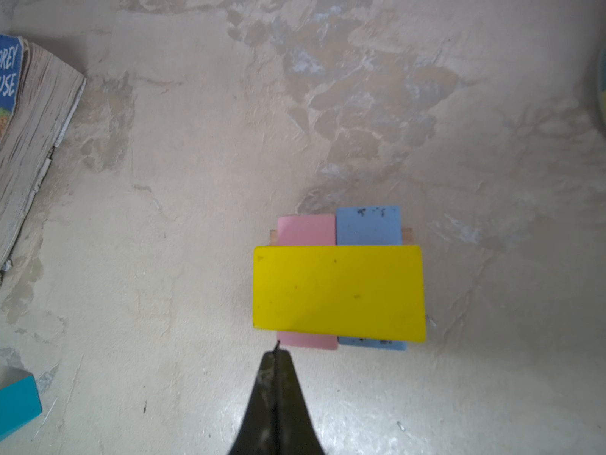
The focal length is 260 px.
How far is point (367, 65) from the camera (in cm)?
15.9
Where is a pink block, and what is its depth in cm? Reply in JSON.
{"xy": [303, 229], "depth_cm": 12.8}
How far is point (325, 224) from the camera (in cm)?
12.6
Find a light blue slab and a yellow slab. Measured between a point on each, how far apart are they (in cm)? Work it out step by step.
Light blue slab: pixel (5, 410), depth: about 19.1 cm
Yellow slab: pixel (346, 291), depth: about 9.1 cm
Difference in the image plane: about 25.1 cm
Depth difference = 19.1 - 9.1 = 10.0 cm
Distance = sqrt(difference in the image plane^2 + depth difference^2) = sqrt(25.1^2 + 10.0^2) = 27.0 cm
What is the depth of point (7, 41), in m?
0.21
